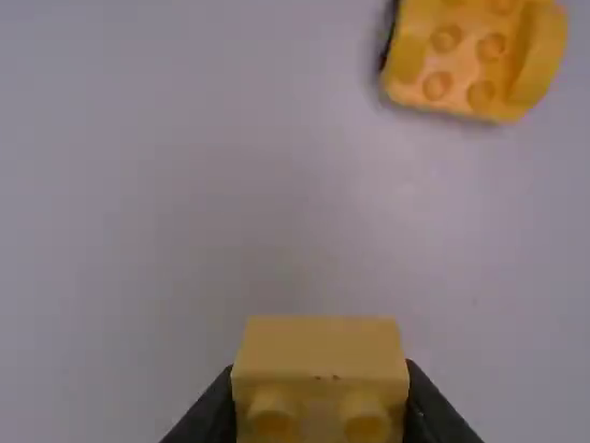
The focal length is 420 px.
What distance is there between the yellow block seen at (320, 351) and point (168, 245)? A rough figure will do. 12 centimetres
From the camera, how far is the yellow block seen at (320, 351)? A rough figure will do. 8 centimetres
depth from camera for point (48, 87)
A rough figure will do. 18 centimetres
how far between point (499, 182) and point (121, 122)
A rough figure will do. 16 centimetres
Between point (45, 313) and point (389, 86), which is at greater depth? point (45, 313)
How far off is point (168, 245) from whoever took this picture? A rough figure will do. 18 centimetres
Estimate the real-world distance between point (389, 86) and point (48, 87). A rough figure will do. 14 centimetres
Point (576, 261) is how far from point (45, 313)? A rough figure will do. 23 centimetres
